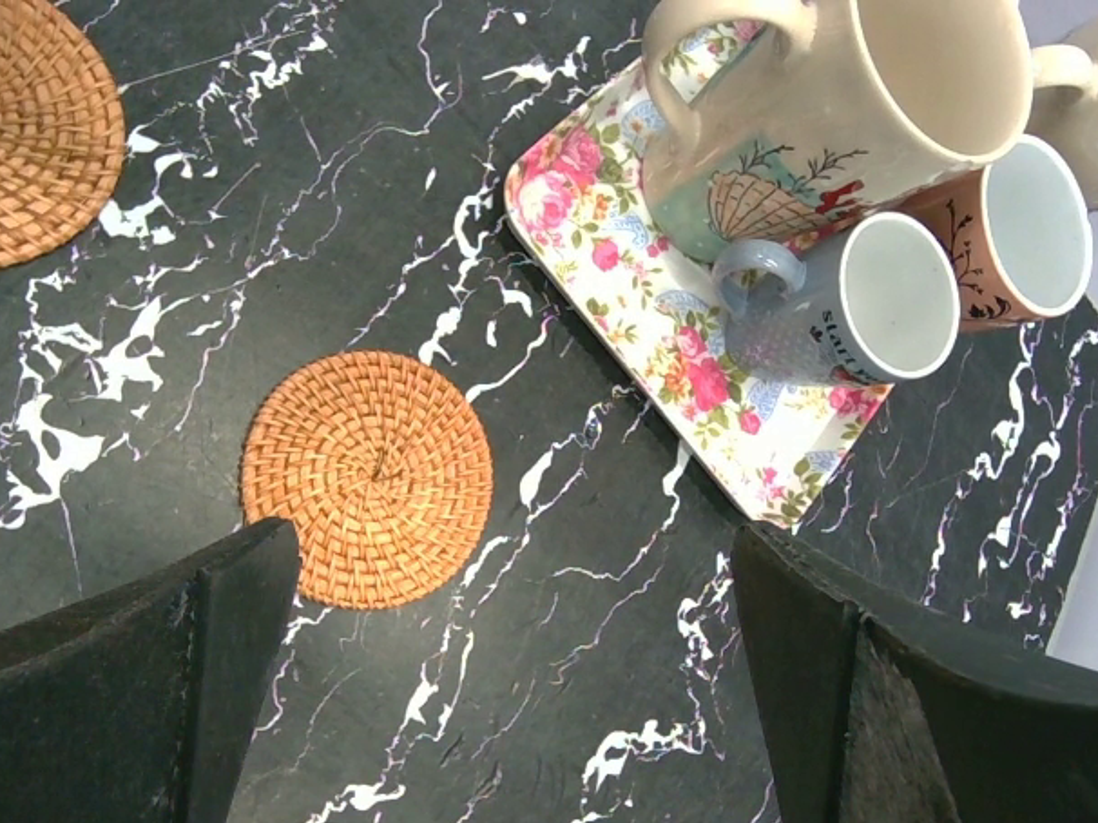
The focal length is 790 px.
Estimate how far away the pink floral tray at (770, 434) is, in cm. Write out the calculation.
Physical size ≈ 21.4 cm
Edge pixels: (559, 125), (828, 476)
Size in the image = √((828 − 559)² + (476 − 125)²) = 442 px
Distance from the camera = focal length × physical size ÷ size in the image = 790 × 21.4 ÷ 442 = 38.2 cm
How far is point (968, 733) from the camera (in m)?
0.068
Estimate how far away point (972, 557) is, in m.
0.462
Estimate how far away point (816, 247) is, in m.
0.327
